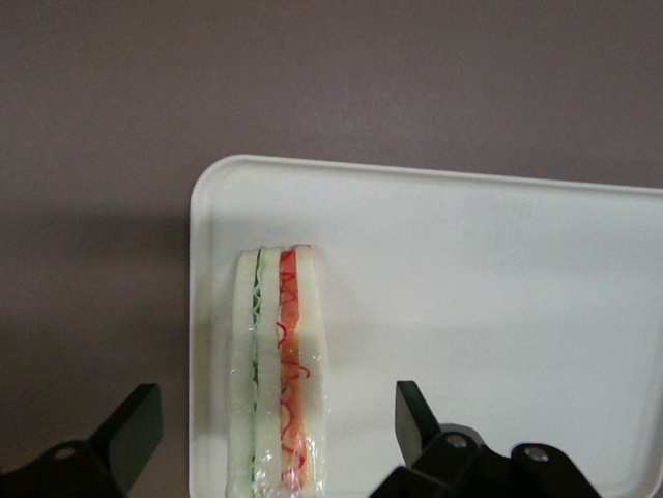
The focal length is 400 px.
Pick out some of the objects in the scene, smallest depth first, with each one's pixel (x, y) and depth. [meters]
- wrapped sandwich: [277, 409], 0.204 m
- white plastic tray: [520, 310], 0.298 m

